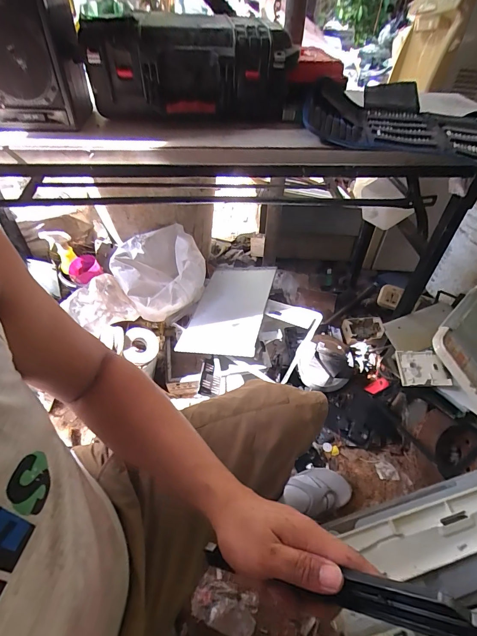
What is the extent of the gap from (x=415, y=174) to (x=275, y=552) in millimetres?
657

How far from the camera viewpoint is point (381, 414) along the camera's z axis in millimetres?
883

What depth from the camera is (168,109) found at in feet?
1.958

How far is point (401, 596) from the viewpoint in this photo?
8.69 inches

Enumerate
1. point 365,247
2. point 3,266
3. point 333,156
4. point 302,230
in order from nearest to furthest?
point 3,266 → point 333,156 → point 365,247 → point 302,230

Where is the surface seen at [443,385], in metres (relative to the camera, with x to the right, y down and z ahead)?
(0.490, 0.161, 0.789)

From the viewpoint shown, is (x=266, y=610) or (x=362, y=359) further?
(x=362, y=359)

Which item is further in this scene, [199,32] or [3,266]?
[199,32]

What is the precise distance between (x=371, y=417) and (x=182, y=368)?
58.6 centimetres

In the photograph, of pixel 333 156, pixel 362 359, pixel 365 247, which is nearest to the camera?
pixel 333 156

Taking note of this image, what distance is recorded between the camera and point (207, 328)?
3.034 feet

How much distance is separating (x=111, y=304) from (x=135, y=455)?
28.86 inches

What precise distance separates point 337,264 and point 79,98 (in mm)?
1090

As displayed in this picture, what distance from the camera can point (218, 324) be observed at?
36.59 inches

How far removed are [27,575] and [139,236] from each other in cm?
97.1

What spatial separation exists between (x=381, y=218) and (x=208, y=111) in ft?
1.720

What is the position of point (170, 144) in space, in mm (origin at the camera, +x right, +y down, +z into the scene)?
(-115, -294, 561)

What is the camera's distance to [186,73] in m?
0.569

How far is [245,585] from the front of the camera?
723 millimetres

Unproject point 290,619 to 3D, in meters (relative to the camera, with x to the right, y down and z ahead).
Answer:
(0.108, 0.630, 0.691)

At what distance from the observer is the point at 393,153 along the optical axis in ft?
1.861

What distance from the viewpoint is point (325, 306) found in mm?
1276

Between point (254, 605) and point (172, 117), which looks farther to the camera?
point (254, 605)
